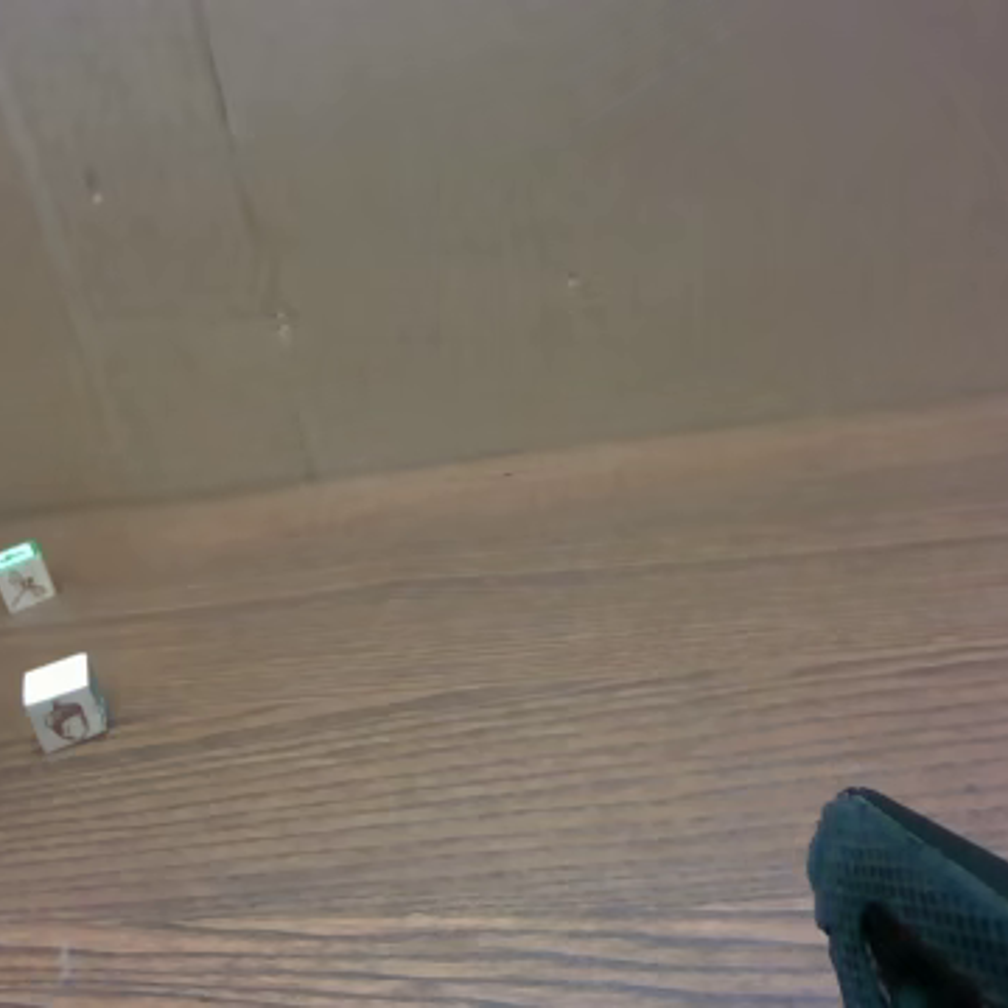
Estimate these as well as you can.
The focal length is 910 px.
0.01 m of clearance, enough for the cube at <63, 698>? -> no
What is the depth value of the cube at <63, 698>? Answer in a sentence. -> The distance between the lens and the cube at <63, 698> is 16 in.
